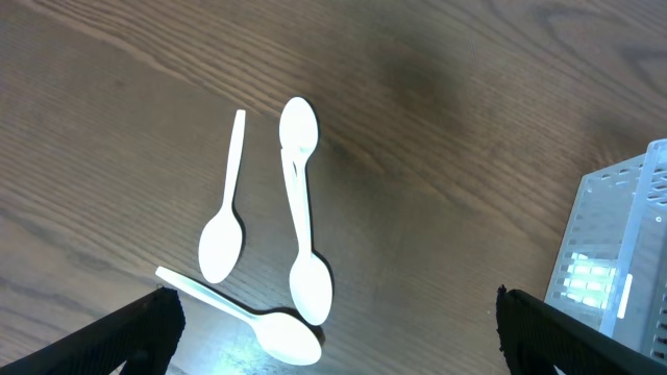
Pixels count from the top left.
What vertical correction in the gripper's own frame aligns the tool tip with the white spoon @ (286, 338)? down 18.6 cm
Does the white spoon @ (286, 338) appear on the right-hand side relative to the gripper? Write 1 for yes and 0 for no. 0
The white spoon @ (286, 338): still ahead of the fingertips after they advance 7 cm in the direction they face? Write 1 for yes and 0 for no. 1
